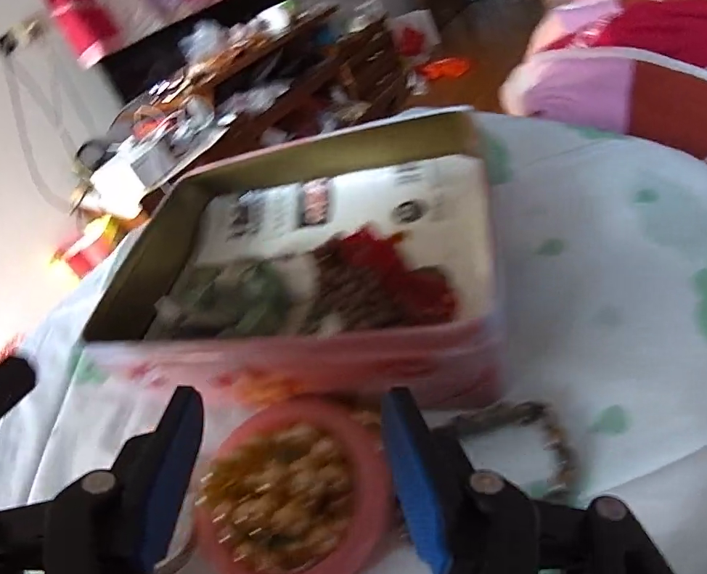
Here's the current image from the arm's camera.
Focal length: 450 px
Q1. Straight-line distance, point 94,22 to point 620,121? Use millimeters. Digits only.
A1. 1383

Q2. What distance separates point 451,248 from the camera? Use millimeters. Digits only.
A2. 216

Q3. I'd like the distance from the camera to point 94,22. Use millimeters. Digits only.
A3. 1004

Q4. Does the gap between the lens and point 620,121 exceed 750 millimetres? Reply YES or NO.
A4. NO

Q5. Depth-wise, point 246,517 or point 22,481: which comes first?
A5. point 246,517

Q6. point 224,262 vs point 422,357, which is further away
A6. point 224,262

